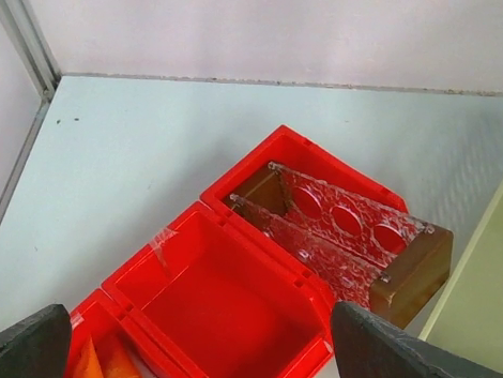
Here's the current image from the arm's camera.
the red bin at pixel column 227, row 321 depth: 44.9 cm.
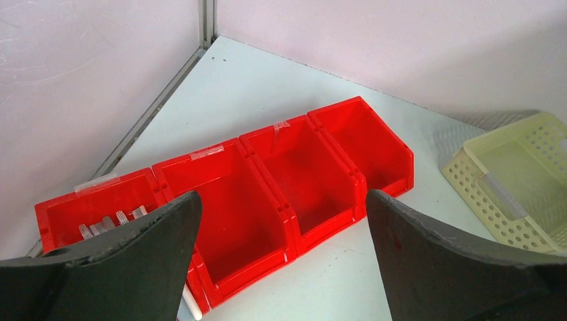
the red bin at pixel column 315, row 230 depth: 38.7 cm.
